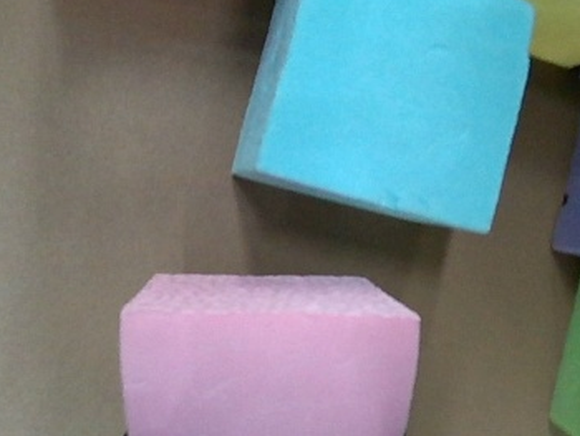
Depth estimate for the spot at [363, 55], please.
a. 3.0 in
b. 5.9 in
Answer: b.
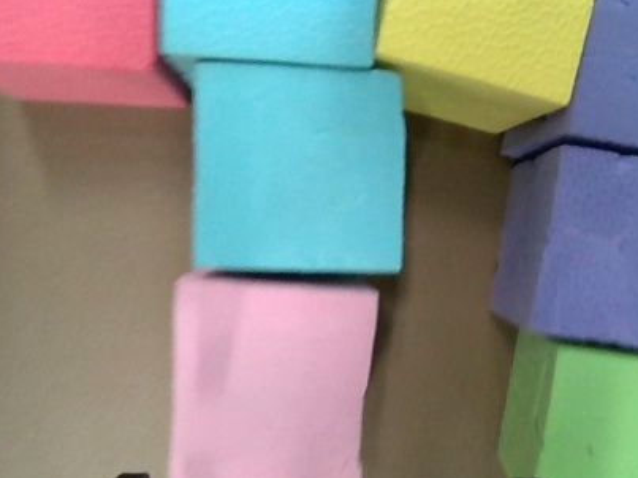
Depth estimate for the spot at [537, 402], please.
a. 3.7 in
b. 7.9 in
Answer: b.
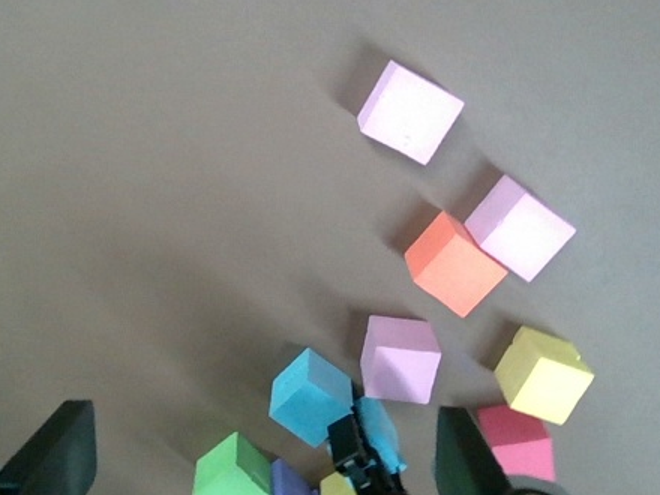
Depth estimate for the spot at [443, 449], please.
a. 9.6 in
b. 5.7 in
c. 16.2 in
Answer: b.
